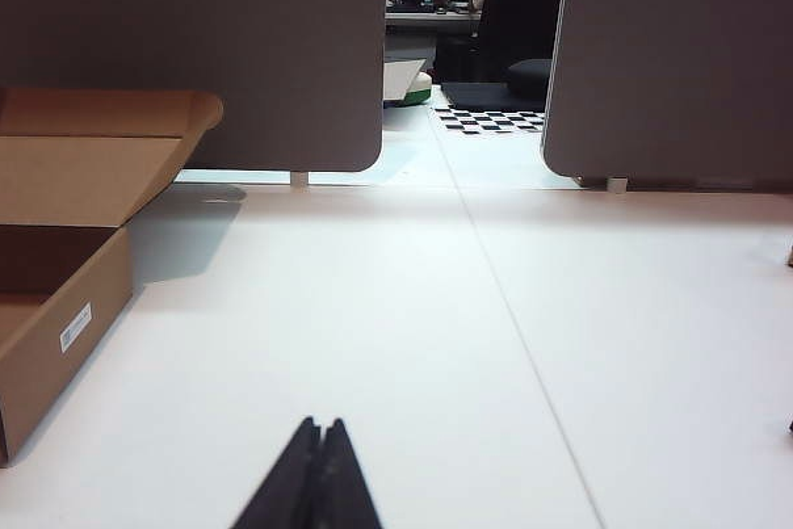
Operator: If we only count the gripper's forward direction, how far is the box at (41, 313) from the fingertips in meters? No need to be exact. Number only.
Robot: 0.20
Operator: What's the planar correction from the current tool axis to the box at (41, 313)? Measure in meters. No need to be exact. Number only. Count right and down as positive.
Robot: (-0.19, 0.15)
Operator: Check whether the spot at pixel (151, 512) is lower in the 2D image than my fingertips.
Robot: yes
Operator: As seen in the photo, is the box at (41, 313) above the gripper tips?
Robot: yes
